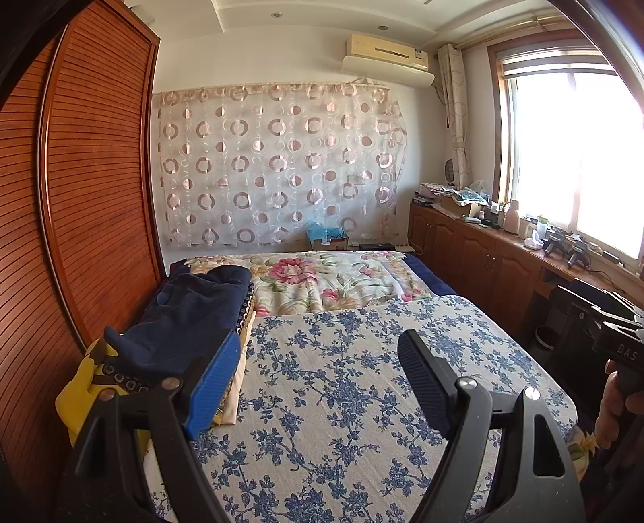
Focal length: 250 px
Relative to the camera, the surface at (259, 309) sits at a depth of 3.2ft.
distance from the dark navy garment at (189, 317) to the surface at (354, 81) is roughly 7.5ft
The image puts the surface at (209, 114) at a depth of 5.3ft.
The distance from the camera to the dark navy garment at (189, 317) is 1.1ft.
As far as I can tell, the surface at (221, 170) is 6.1ft from the camera.
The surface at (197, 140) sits 5.6ft from the camera.
